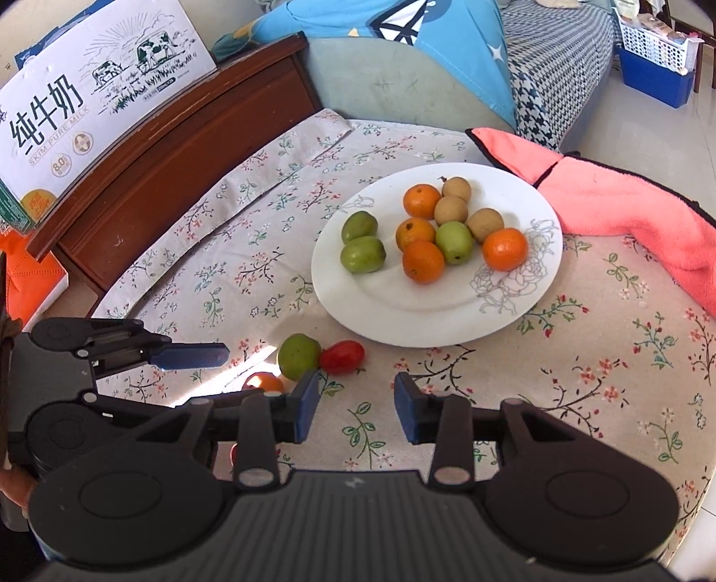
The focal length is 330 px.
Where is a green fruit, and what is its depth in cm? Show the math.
Location: (299, 352)
Opposite edges: (279, 367), (318, 343)
Size in the image = sqrt((318 - 279)**2 + (367 - 343)**2) = 46 px
True size ~ 3.2 cm
Depth = focal length * true size / size in the image = 330 * 3.2 / 46 = 23.0 cm
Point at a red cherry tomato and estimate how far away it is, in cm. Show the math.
Location: (344, 356)
Opposite edges: (334, 344), (350, 372)
Size in the image = sqrt((350 - 334)**2 + (372 - 344)**2) = 32 px
True size ~ 2.1 cm
Depth = focal length * true size / size in the image = 330 * 2.1 / 32 = 21.7 cm
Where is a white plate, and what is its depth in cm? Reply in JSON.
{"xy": [470, 301], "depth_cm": 21.4}
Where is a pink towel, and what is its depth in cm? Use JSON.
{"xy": [595, 198], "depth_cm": 19.7}
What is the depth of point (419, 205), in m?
0.267
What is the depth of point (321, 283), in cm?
26.4
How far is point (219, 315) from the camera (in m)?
0.304
